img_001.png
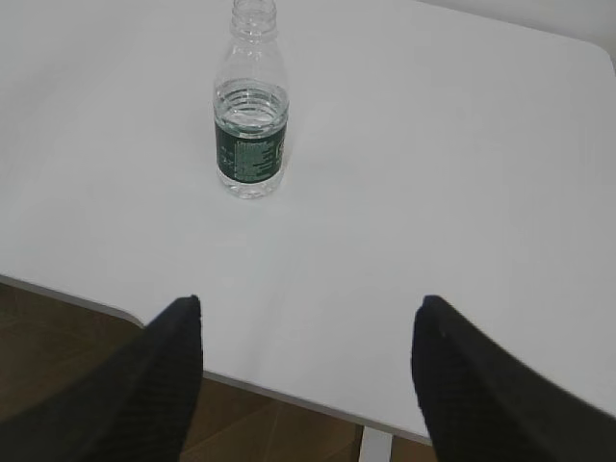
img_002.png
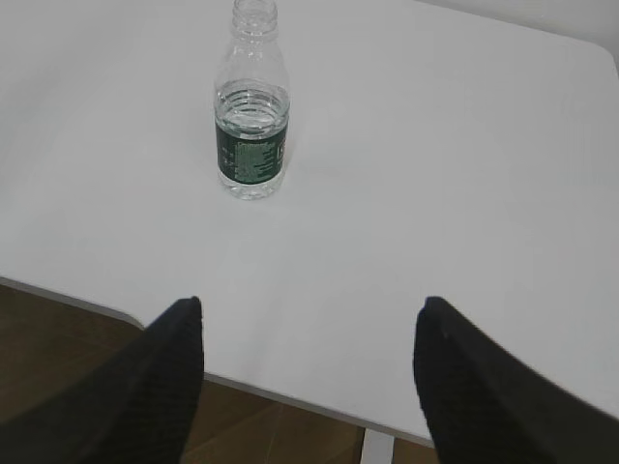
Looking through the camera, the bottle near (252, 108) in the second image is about 35.8 cm away.
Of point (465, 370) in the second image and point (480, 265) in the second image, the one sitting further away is point (480, 265) in the second image.
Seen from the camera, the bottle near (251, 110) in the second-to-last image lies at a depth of 35.8 cm.
